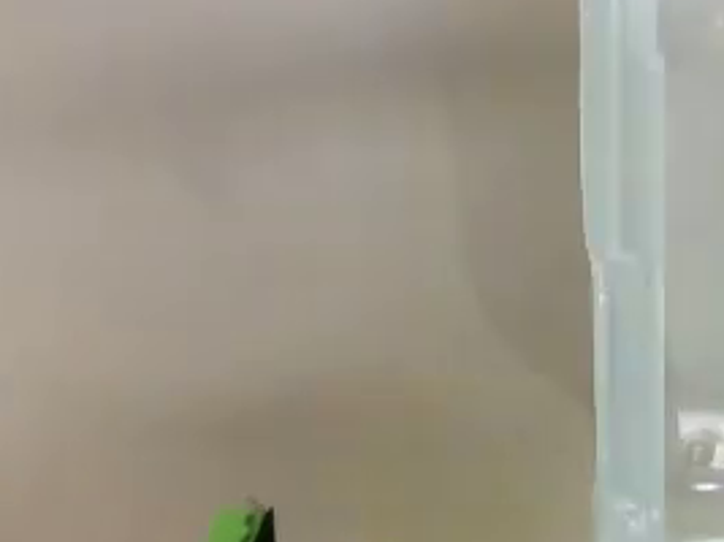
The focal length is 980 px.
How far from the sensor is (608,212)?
21.4 centimetres

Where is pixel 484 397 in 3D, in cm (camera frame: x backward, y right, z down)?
(-22.9, 2.8, 3.0)

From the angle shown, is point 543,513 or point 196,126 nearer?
point 196,126

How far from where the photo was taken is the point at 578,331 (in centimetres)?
22.3

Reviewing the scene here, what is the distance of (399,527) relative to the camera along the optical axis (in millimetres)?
240

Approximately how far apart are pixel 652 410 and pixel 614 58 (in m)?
0.085

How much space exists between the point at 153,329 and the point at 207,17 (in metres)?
0.073

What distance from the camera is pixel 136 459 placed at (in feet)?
0.784

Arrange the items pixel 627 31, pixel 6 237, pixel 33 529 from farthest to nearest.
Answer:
pixel 33 529 > pixel 6 237 > pixel 627 31

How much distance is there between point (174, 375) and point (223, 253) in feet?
0.108

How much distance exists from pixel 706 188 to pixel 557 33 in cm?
4.9

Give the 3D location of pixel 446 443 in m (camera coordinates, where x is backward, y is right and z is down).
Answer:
(-0.233, 0.020, 0.041)

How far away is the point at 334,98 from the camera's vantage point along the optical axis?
21.1 centimetres

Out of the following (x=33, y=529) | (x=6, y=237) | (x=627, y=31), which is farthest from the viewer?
(x=33, y=529)

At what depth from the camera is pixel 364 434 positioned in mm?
234

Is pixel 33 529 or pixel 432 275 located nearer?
pixel 432 275

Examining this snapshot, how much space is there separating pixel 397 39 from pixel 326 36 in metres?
0.015

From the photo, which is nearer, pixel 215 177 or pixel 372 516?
pixel 215 177

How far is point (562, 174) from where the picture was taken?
0.213 m

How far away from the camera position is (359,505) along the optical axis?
23.9 centimetres

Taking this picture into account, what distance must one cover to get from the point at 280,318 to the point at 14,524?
9.6 cm

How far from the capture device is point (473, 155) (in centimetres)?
21.2

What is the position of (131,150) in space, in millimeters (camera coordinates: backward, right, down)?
(-216, -52, -27)
